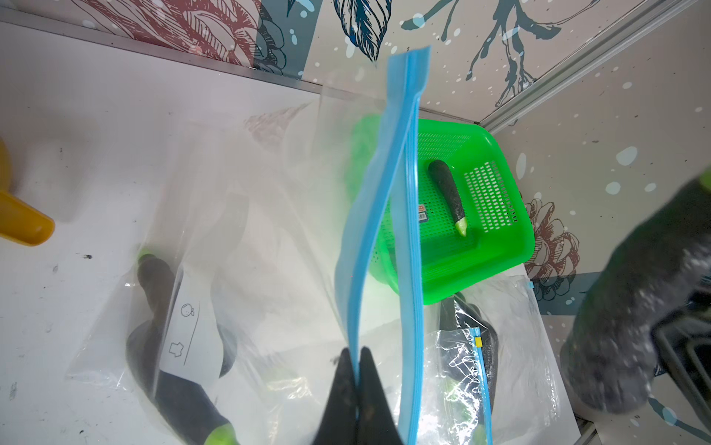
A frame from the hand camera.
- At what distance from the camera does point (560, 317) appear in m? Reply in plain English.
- The depth of point (560, 317) is 0.610m.
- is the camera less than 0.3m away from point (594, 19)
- no
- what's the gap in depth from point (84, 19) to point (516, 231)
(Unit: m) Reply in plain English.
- From the camera, point (516, 231) is more distant than point (84, 19) by 0.172m.
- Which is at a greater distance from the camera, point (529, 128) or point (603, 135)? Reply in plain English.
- Comparing point (529, 128) with point (603, 135), the object at greater depth is point (529, 128).
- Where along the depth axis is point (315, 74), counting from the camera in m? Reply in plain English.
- Point (315, 74) sits 0.484m from the camera.
